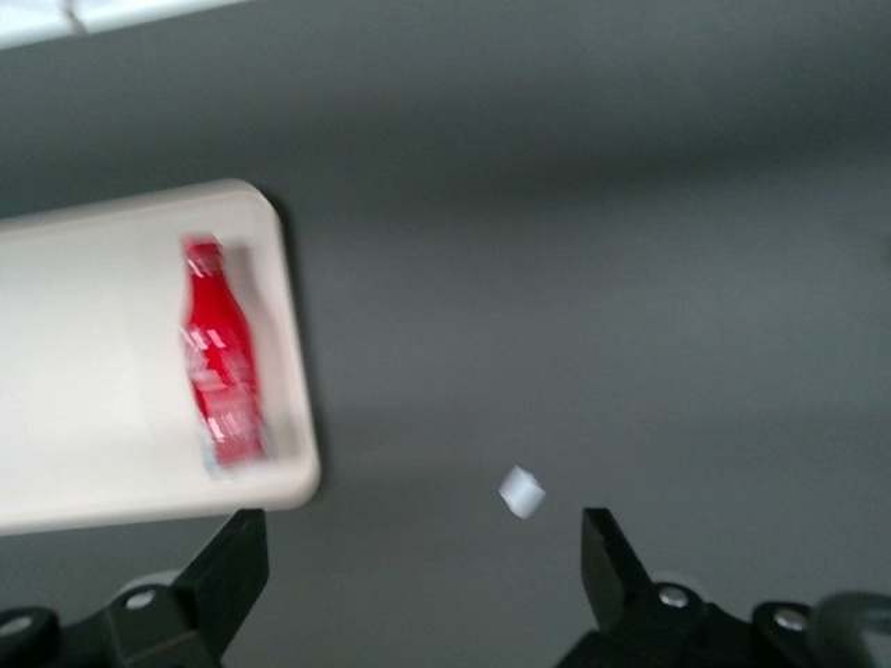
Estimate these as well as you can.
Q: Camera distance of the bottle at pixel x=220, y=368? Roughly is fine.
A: Somewhere near 0.42 metres.
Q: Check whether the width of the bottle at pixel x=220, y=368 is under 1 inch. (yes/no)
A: no
